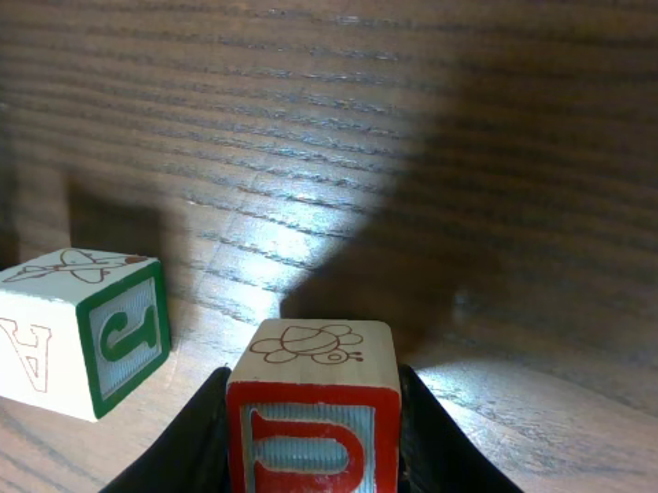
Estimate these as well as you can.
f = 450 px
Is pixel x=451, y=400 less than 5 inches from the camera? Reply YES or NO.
YES

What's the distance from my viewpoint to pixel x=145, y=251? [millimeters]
113 millimeters

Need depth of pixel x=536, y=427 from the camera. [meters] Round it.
0.10 meters

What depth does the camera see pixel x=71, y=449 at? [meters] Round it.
0.15 meters

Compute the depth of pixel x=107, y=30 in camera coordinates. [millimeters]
97 millimeters

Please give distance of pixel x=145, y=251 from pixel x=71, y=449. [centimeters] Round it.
9 centimeters

